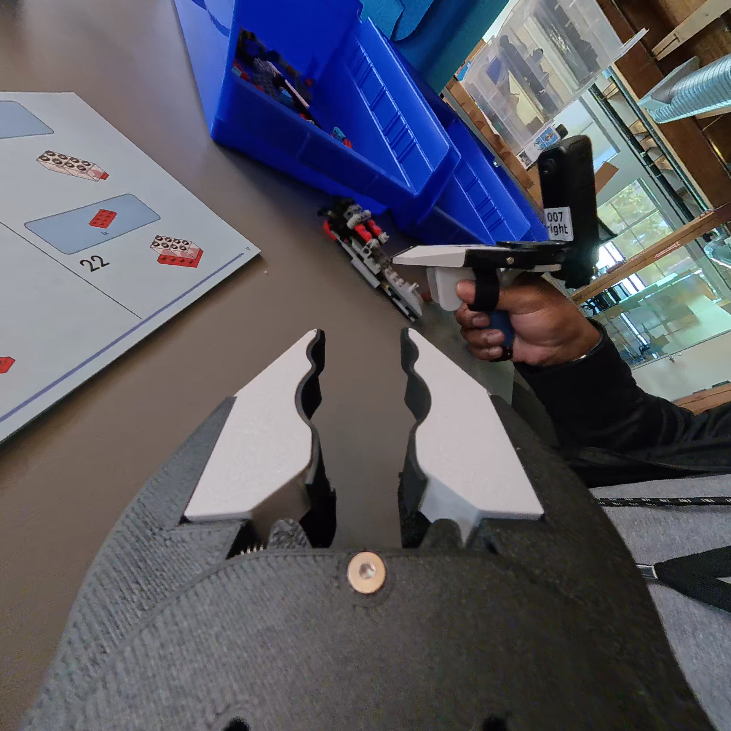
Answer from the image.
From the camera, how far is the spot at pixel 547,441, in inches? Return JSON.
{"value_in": 15.2}

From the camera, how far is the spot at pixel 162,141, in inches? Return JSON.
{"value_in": 8.0}

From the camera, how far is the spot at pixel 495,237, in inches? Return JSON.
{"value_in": 19.3}

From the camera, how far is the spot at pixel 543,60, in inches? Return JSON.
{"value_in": 49.5}

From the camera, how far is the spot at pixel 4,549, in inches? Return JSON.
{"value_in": 3.4}

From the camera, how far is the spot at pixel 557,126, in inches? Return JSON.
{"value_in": 58.3}

